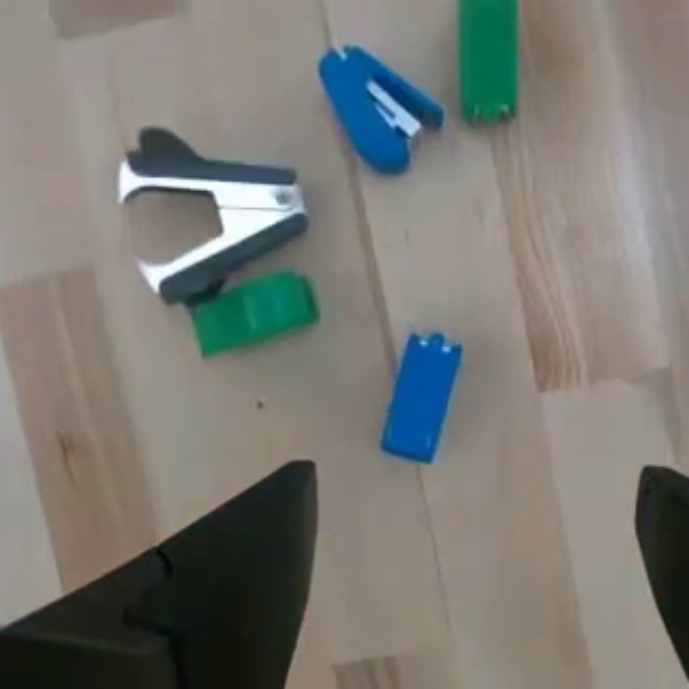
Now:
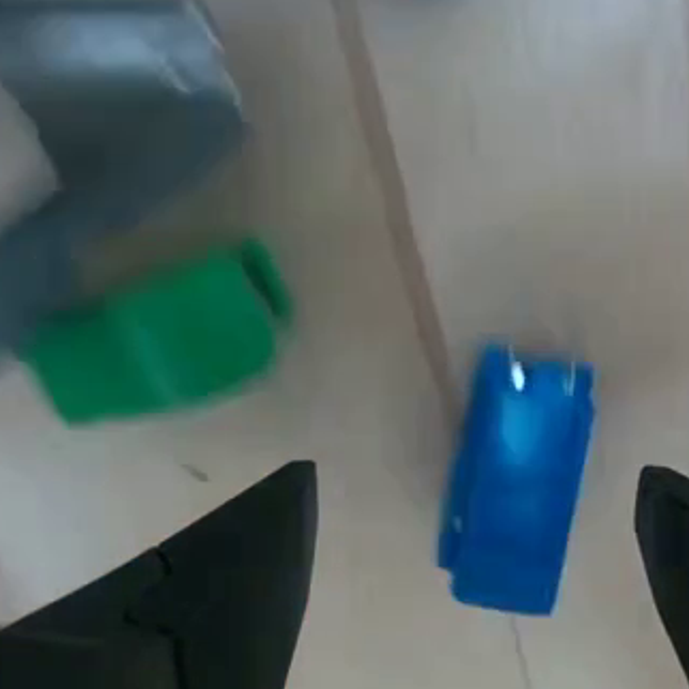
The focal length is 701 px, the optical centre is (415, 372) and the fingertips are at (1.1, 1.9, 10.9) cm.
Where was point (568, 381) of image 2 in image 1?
[447, 346]
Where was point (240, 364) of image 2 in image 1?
[293, 316]
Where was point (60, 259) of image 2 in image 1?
[217, 277]
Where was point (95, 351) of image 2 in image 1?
[225, 312]
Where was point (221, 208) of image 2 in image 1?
[294, 263]
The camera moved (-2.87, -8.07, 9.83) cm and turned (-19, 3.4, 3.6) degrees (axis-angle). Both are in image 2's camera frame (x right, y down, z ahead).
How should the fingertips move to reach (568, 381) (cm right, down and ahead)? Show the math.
Match in image 1: (447, 346)
Lens distortion: small
With the camera's turn undone = (447, 346) rotated by (19, -3.4, -3.6) degrees = (396, 101)
Disparity in y = 101 - 381 = -280 px
Pixels from centre = 101 - 372 = -271 px
Depth = (focal length · move down - pixels from centre · move ahead) / disparity = (701 · (-8.07) - (-271) · 9.83) / (-280) = (-5657.07 - (-2663.93)) / (-280) = -2993.14 / (-280) = 10.7 cm
Right of the camera = (x - centre x) · depth / focal length = (568 - 415) · 10.7 / 701 = 2.3 cm
Down from the camera = (y - centre y) · depth / focal length = (381 - 372) · 10.7 / 701 = 0.1 cm
Offset = (right, down, depth) - fingertips = (2.3, 0.1, 10.7) - (1.1, 1.9, 10.9) = (1.2, -1.8, -0.2) cm
Would the fingertips close on that exact spot? maybe
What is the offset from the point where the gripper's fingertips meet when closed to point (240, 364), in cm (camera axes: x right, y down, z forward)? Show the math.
Match in image 1: (293, 316)
Lens distortion: small
With the camera's turn undone = (293, 316) rotated by (19, -3.4, -3.6) degrees = (225, 74)
Disparity in y = 74 - 364 = -290 px
Pixels from centre = 74 - 372 = -298 px
Depth = (focal length · move down - pixels from centre · move ahead) / disparity = (701 · (-8.07) - (-298) · 9.83) / (-290) = (-5657.07 - (-2929.34)) / (-290) = -2727.73 / (-290) = 9.4 cm
Right of the camera = (x - centre x) · depth / focal length = (240 - 415) · 9.4 / 701 = -2.3 cm
Down from the camera = (y - centre y) · depth / focal length = (364 - 372) · 9.4 / 701 = -0.1 cm
Offset = (right, down, depth) - fingertips = (-2.3, -0.1, 9.4) - (1.1, 1.9, 10.9) = (-3.4, -2.0, -1.5) cm
Would the fingertips close on that exact spot? no
